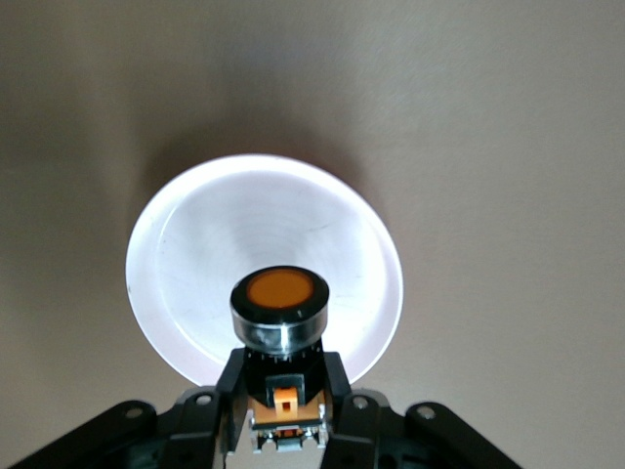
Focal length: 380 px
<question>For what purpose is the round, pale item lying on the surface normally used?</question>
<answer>Holding or serving food</answer>
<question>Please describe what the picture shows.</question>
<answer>A round white plate rests on a plain greyish surface, partly hidden by a black gripper mechanism with a round, orange-topped component at its centre.</answer>
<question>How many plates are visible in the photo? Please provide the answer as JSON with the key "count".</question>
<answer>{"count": 1}</answer>
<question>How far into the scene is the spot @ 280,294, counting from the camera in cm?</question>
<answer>13.9</answer>
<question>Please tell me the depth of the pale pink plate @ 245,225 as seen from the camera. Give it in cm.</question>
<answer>25.3</answer>
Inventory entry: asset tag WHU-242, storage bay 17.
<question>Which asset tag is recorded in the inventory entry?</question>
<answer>The recorded asset tag is WHU-242.</answer>
